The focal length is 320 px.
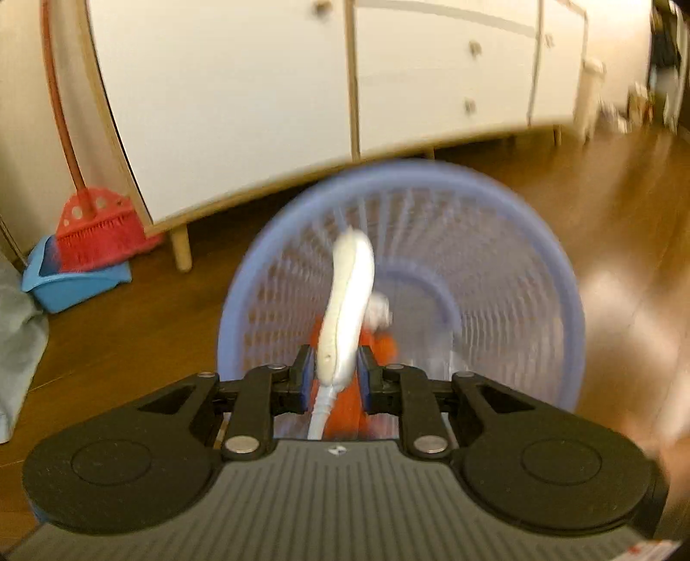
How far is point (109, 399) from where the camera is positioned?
1.146 feet

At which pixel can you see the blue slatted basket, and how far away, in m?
(561, 268), 0.161 m

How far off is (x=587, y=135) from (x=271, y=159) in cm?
153.5

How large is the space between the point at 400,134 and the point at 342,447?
60.0 centimetres

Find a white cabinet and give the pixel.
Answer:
(259, 108)

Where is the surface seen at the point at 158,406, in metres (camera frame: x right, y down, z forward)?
(-0.050, 0.036, 0.074)

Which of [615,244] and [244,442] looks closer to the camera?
[244,442]

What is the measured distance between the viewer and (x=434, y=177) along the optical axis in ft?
0.540

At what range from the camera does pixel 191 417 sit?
67mm

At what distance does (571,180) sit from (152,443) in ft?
3.475

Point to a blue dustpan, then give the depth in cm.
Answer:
(73, 285), 45.8 cm

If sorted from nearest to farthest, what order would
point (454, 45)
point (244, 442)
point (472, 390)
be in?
point (244, 442)
point (472, 390)
point (454, 45)

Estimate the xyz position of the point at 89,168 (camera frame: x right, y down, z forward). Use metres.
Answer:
(-0.537, -0.225, 0.506)

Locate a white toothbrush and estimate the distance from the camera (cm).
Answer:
(349, 294), 16.3 cm

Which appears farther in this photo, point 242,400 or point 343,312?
point 343,312

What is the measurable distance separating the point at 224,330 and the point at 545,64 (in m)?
1.002

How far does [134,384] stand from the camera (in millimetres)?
371

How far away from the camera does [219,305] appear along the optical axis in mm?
474

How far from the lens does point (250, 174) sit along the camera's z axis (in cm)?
47.6

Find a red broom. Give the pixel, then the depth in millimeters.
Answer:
[95,233], 515 millimeters

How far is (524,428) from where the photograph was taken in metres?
0.060

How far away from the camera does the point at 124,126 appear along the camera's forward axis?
0.330 meters
